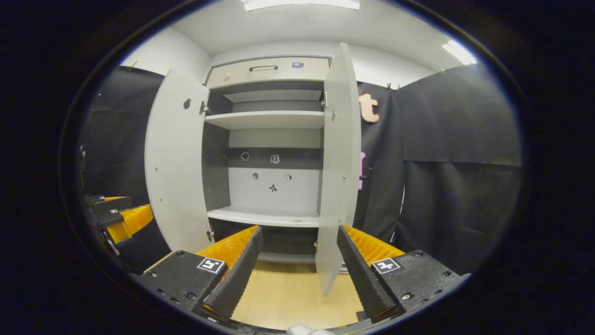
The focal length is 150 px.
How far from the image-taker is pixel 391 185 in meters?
1.039

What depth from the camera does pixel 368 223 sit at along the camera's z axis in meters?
1.083

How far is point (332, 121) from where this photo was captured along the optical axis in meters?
0.371

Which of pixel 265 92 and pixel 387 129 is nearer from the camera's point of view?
pixel 265 92

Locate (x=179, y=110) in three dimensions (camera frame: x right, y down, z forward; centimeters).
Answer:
(-37.8, -21.9, 32.0)

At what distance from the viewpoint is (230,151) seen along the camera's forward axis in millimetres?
798

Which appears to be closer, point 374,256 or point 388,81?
point 374,256

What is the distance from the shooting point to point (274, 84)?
0.499 m

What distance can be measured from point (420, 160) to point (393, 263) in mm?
1175

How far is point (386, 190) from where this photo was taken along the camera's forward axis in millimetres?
1046

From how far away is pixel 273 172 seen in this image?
825 millimetres

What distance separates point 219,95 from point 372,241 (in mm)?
784

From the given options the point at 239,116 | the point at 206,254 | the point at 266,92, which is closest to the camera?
the point at 206,254

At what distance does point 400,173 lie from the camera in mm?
1024

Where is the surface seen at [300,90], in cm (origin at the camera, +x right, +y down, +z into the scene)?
(1.1, -40.4, 57.2)

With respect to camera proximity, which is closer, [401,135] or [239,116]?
[239,116]

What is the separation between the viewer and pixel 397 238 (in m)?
1.037

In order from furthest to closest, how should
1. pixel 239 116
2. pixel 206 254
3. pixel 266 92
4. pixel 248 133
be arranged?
pixel 248 133 → pixel 266 92 → pixel 239 116 → pixel 206 254

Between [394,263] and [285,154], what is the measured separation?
2.557 ft

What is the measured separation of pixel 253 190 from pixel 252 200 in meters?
0.066

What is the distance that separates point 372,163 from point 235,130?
0.978m

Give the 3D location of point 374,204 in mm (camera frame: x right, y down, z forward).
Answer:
(611, 308, 1064)

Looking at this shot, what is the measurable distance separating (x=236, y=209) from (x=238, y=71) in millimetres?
760
